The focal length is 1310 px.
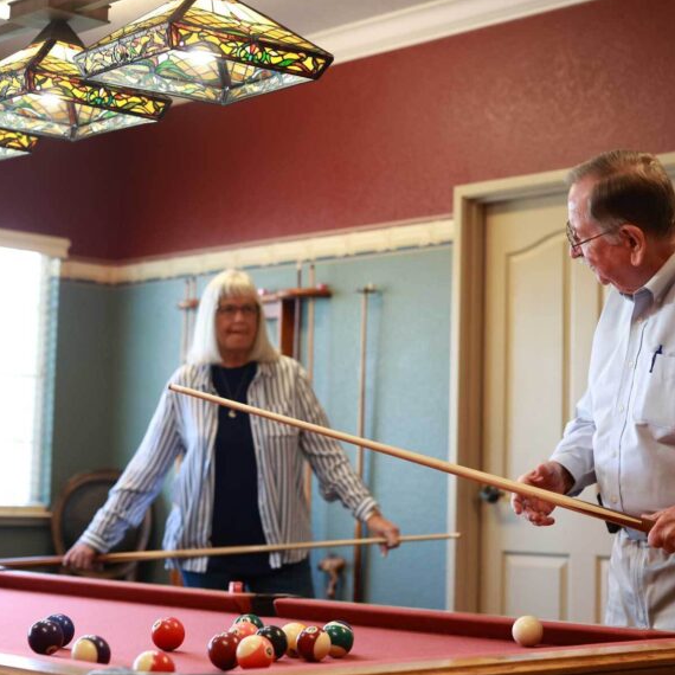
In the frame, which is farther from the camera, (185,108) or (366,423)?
(185,108)

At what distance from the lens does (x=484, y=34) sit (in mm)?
4785

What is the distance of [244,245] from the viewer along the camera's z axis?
18.4 feet

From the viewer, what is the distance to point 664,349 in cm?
263

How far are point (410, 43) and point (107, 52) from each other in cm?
221

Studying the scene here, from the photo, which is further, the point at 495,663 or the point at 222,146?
the point at 222,146

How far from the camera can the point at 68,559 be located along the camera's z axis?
12.4 feet

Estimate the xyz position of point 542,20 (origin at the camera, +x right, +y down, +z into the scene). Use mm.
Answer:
(726, -1119, 4610)

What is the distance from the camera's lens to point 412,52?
5023 millimetres

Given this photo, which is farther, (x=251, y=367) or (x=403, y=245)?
(x=403, y=245)

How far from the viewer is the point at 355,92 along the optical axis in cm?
521

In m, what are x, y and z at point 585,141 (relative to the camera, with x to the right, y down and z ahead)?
(0.84, -0.67, 4.45)

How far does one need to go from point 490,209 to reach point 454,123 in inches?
13.7

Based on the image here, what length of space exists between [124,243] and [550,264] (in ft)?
7.93

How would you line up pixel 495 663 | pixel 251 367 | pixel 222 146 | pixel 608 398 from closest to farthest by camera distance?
1. pixel 495 663
2. pixel 608 398
3. pixel 251 367
4. pixel 222 146

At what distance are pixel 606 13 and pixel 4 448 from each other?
10.5 ft

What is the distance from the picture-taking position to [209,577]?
3.81m

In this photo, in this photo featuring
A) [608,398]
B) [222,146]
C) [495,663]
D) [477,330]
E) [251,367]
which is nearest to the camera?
[495,663]

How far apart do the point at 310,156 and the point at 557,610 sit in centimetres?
209

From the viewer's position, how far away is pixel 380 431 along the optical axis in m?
4.99

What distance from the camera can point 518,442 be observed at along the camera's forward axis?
465cm

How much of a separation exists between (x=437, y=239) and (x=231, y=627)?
2699 mm

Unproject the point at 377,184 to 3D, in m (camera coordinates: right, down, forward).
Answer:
(0.16, -0.60, 5.11)
